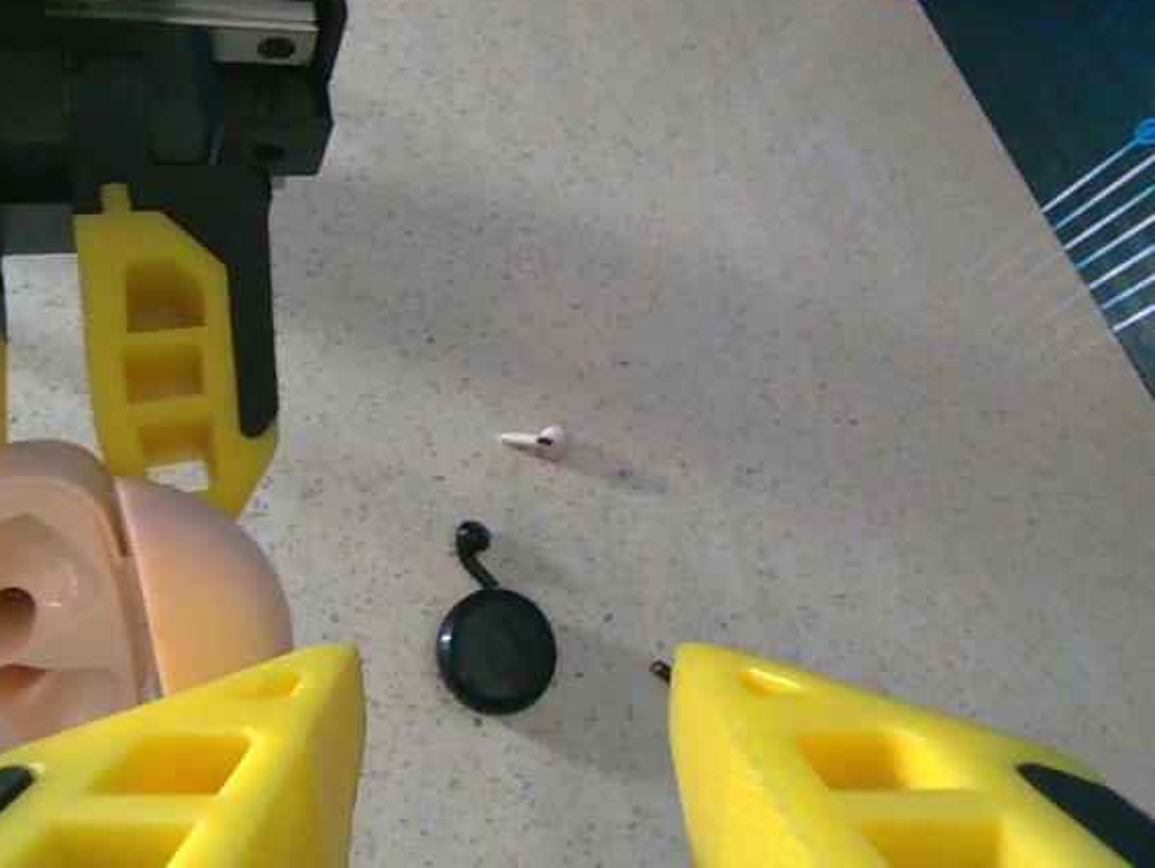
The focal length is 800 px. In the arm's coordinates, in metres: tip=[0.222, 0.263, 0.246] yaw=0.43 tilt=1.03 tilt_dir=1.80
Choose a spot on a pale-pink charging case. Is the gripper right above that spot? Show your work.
Pale-pink charging case: at (96, 593)
Spot straight below the gripper: (310, 803)
Offset right in the image ≈ -0.050 m
Offset up in the image ≈ 0.013 m
Image right, in the arm's axes = (cos(yaw), sin(yaw)) = (cos(0.43), sin(0.43)) = (0.909, 0.417)
Image up, in the arm's axes = (-sin(yaw), cos(yaw)) = (-0.417, 0.909)
Move = offset right · image right + offset up · image up = -0.050 · (0.909, 0.417) + 0.013 · (-0.417, 0.909) = (-0.051, -0.009) m
New position = tip + move = (0.222, 0.263) + (-0.051, -0.009) = (0.171, 0.254) m
Length of the move = √((-0.051)² + (-0.009)²) = 0.052 m
Lined up (within 0.02 m)? 0.052 ≥ 0.02, so no
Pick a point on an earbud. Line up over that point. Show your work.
Earbud: at (549, 444)
Spot straight below the gripper: (310, 803)
Offset right in the image ≈ 0.091 m
Offset up in the image ≈ 0.151 m
Image right, in the arm's axes = (cos(yaw), sin(yaw)) = (cos(0.43), sin(0.43)) = (0.909, 0.417)
Image up, in the arm's axes = (-sin(yaw), cos(yaw)) = (-0.417, 0.909)
Move = offset right · image right + offset up · image up = 0.091 · (0.909, 0.417) + 0.151 · (-0.417, 0.909) = (0.020, 0.175) m
New position = tip + move = (0.222, 0.263) + (0.020, 0.175) = (0.242, 0.438) m
Length of the move = √(0.020² + 0.175²) = 0.176 m
Lined up already (within 0.02 m)? 0.176 ≥ 0.02, so no
